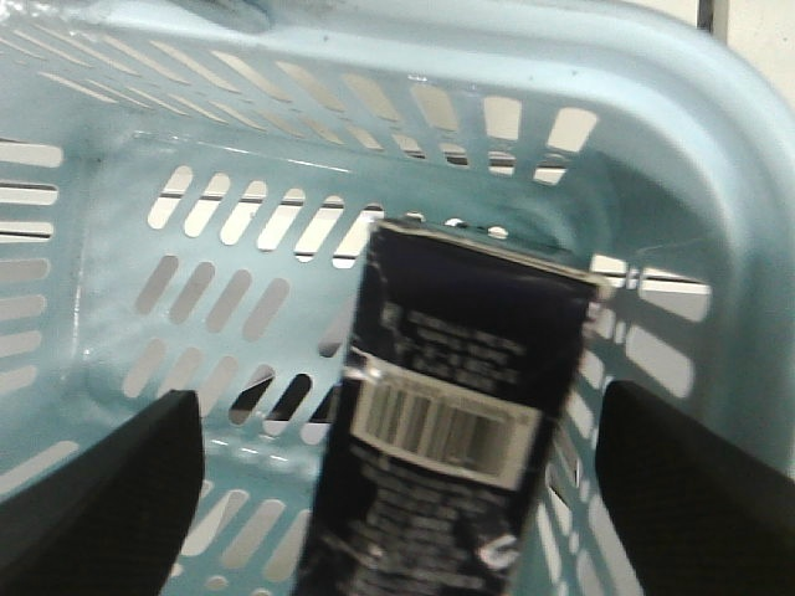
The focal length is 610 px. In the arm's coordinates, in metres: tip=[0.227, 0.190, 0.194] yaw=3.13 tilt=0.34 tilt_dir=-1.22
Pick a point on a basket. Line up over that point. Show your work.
Basket: pixel (203, 154)
Where the gripper would land: (396, 432)
Error right in the picture ≈ -0.103 m
Error up in the picture ≈ 0.076 m
Picture right, in the arm's axes = (cos(yaw), sin(yaw)) = (cos(3.13), sin(3.13)) = (-1.000, 0.012)
Picture up, in the arm's axes = (-sin(yaw), cos(yaw)) = (-0.012, -1.000)
Move = error right * picture right + error up * picture up = -0.103 * (-1.000, 0.012) + 0.076 * (-0.012, -1.000) = (0.102, -0.077) m
Target = tip + move = (0.227, 0.190) + (0.102, -0.077) = (0.329, 0.113) m
Distance to move = sqrt(0.102^2 + (-0.077)^2) = 0.128 m
Lined up before moving (within 0.02 m)? 0.128 >= 0.02, so no
